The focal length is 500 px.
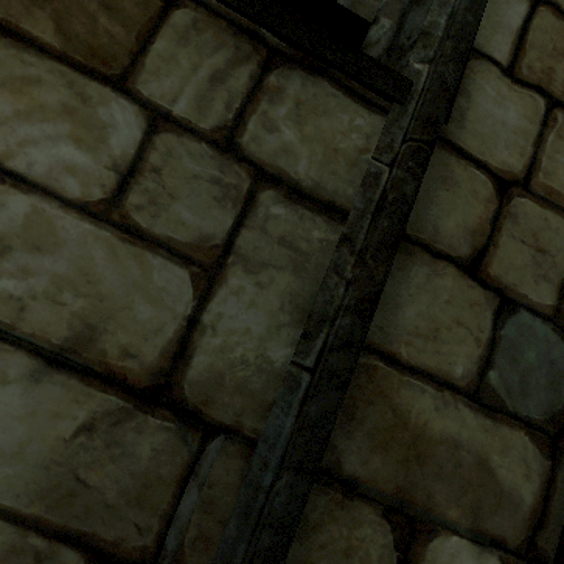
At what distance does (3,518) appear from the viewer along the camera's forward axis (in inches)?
38.8

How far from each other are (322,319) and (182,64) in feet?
2.57

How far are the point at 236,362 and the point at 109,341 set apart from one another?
0.32 meters

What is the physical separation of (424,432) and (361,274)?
1.53ft

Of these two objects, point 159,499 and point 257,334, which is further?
point 257,334

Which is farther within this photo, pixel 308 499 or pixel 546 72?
pixel 546 72

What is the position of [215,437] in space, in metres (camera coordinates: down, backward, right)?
(0.39, -1.18, -0.17)

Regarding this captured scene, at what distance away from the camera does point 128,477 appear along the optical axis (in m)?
1.09

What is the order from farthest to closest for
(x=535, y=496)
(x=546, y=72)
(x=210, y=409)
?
(x=546, y=72), (x=535, y=496), (x=210, y=409)

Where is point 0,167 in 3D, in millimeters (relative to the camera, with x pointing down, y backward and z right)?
(-273, -1191, -681)

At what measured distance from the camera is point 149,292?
122 centimetres

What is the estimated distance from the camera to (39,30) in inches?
52.1

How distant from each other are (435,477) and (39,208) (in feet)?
4.05

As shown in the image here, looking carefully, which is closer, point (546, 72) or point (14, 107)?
point (14, 107)

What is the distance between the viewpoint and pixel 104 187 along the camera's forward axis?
1.26 m

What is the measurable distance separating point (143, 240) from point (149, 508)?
2.15 feet

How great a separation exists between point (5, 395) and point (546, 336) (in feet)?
4.92

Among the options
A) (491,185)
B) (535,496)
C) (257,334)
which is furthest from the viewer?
(491,185)

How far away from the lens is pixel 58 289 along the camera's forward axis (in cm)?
115

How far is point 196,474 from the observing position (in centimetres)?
114

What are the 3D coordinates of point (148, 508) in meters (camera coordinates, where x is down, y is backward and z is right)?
(0.53, -1.08, -0.31)

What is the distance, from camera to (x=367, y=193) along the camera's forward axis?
148cm

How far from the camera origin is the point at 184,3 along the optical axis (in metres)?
1.46
